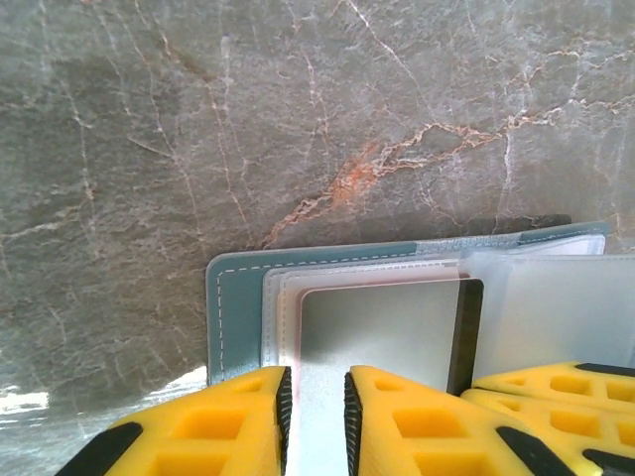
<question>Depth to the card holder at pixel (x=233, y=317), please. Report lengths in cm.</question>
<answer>approx. 9.8 cm</answer>
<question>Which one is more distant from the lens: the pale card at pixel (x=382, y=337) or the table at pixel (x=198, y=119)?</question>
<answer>the pale card</answer>
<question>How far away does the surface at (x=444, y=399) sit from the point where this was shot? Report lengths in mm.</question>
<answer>approx. 73 mm</answer>
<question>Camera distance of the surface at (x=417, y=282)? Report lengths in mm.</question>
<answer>approx. 113 mm</answer>
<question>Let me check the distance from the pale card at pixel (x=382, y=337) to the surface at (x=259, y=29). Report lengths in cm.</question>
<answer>approx. 8.5 cm</answer>
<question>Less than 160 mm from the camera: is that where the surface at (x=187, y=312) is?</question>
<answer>yep</answer>
